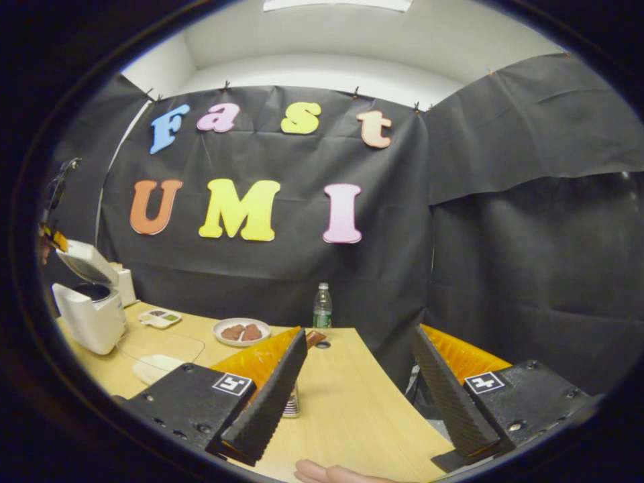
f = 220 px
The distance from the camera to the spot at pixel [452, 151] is 79 cm.
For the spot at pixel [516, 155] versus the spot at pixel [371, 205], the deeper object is the spot at pixel [371, 205].
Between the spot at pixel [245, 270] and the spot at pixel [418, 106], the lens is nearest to the spot at pixel [245, 270].
